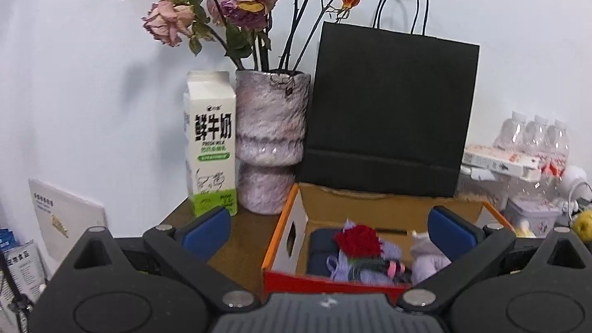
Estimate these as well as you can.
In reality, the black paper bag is twenty-five centimetres wide.
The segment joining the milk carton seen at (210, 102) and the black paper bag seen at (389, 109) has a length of twenty-seven centimetres.
